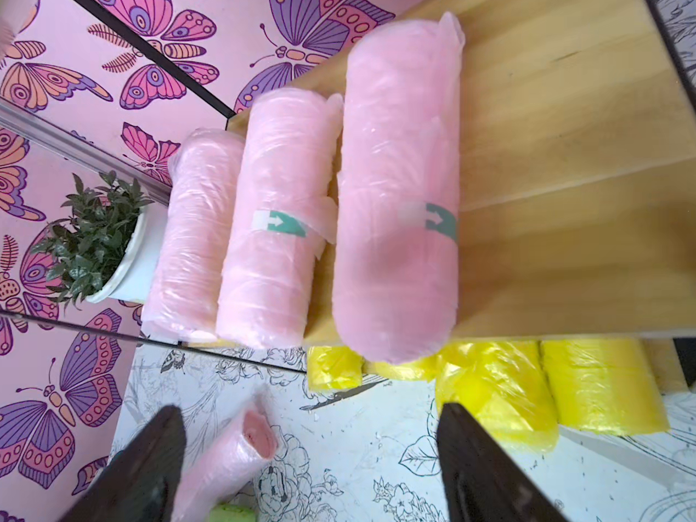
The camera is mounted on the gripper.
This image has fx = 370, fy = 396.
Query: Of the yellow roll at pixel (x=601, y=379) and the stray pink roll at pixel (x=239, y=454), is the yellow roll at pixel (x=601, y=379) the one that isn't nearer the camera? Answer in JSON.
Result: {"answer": "no"}
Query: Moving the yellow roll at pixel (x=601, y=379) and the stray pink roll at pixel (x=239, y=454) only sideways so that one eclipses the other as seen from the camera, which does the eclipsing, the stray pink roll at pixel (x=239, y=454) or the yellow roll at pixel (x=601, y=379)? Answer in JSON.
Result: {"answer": "the yellow roll"}
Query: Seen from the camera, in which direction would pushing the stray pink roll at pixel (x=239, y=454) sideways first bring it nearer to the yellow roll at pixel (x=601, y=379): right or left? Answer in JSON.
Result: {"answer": "right"}
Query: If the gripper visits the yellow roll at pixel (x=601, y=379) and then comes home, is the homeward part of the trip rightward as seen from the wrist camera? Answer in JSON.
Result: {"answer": "no"}
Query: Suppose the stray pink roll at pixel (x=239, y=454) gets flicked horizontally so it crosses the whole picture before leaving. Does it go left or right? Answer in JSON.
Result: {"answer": "right"}
